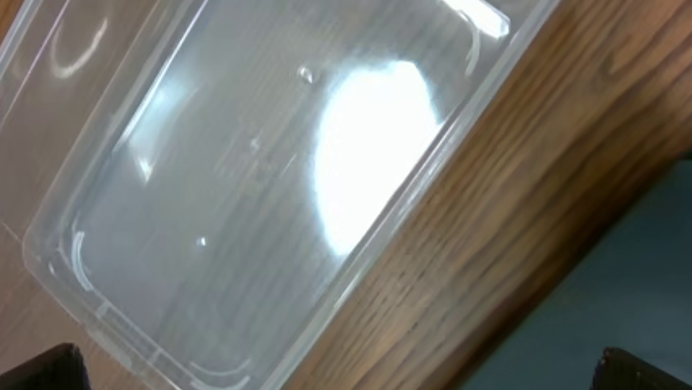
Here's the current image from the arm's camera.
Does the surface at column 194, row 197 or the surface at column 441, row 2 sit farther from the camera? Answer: Comparing the surface at column 194, row 197 with the surface at column 441, row 2, the object at greater depth is the surface at column 194, row 197.
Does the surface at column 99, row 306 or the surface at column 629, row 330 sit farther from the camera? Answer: Comparing the surface at column 99, row 306 with the surface at column 629, row 330, the object at greater depth is the surface at column 99, row 306.
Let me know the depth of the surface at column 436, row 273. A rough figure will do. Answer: In this image, the depth of the surface at column 436, row 273 is roughly 297mm.
